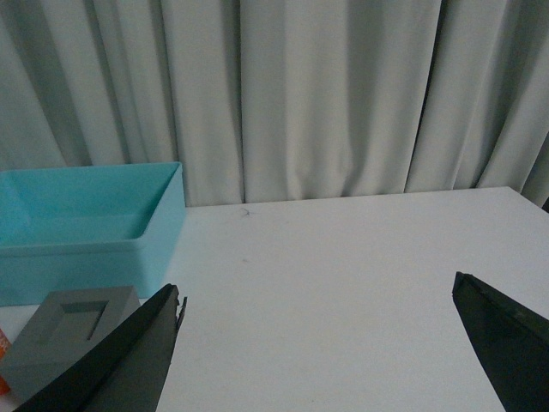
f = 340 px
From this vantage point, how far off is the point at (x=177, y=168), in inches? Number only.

22.6

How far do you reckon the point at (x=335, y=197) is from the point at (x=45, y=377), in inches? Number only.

21.1

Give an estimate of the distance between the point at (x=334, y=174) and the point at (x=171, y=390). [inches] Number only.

18.0

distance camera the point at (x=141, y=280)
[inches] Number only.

17.4

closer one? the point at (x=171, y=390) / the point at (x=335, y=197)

point at (x=171, y=390)

